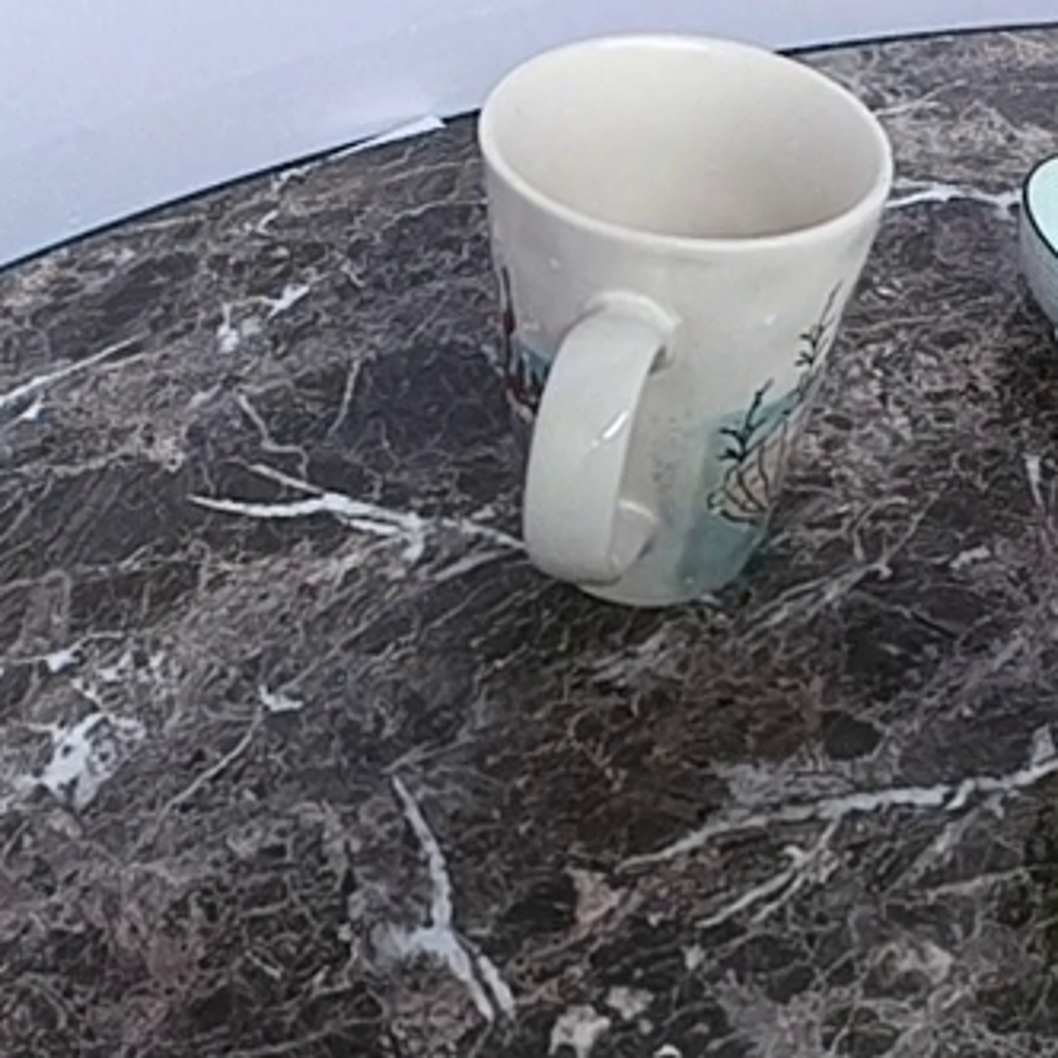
Side to side, the width of the mug at (689,189) is about 0.08 m.
The mug at (689,189) has a depth from the camera of 0.27 m.
